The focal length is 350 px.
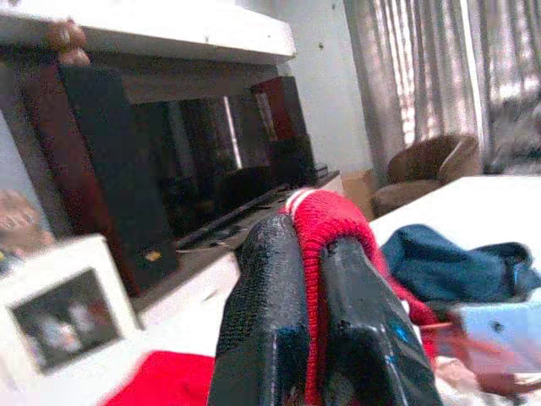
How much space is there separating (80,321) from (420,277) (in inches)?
41.25

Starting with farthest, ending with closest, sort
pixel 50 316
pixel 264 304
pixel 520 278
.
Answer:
pixel 50 316 > pixel 520 278 > pixel 264 304

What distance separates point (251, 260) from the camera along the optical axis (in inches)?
2.82

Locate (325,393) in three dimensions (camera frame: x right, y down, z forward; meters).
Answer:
(0.010, 0.034, 0.061)

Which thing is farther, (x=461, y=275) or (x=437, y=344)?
(x=461, y=275)

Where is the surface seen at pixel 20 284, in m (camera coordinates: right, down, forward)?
(-0.690, 0.224, 0.929)

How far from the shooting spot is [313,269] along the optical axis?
7.4 cm

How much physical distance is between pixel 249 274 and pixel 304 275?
0.037 ft

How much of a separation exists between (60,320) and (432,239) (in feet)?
3.559

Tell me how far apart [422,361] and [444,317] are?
8.10 inches

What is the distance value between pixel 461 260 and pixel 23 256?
1.311 meters

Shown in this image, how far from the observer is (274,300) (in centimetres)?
6.0

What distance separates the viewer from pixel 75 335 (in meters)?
1.075

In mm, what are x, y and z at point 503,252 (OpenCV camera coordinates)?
(426, 92, 628)

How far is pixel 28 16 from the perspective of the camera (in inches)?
43.43

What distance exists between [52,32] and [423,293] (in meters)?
1.418

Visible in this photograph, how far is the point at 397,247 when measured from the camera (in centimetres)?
56.6

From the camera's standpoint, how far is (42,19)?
3.752ft

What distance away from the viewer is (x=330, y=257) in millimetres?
72

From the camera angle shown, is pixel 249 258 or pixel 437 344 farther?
pixel 437 344

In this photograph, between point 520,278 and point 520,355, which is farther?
point 520,278

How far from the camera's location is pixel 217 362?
0.199 ft

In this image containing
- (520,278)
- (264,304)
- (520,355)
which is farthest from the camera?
(520,278)
